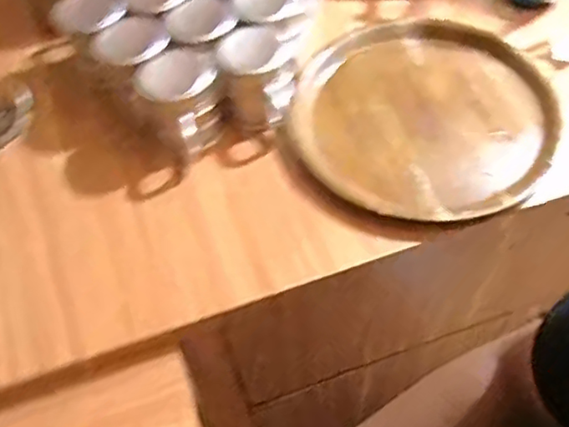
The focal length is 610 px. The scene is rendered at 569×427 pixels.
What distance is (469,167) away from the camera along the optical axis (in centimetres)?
66.1

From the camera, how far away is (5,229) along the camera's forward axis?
62.8 cm

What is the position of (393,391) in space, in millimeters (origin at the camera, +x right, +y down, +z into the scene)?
(165, 268, 906)

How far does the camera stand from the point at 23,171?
66.1 centimetres

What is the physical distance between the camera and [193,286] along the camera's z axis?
1.926ft

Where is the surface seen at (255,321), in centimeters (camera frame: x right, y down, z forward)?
(-4.0, 14.8, 83.4)

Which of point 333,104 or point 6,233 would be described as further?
point 333,104

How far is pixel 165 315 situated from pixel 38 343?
0.382 ft

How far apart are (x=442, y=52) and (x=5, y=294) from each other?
0.549 m

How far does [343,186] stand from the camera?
0.624m

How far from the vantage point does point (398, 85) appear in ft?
2.317

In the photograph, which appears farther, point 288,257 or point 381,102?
point 381,102

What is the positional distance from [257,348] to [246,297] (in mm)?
295

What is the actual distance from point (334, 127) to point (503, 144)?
7.35 inches

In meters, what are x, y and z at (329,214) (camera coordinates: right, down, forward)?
(0.046, 0.001, 0.614)

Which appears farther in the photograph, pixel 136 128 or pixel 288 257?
pixel 136 128

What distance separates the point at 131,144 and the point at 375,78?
0.949 ft

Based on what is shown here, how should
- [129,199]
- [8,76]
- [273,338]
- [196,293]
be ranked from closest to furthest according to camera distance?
[196,293] → [129,199] → [8,76] → [273,338]

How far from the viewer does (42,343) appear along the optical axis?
557 mm

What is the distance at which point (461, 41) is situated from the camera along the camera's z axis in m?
0.745

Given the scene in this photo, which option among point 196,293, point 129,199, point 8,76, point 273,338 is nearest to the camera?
point 196,293

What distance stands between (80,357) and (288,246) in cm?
21.6

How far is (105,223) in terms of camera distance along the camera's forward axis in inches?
24.75
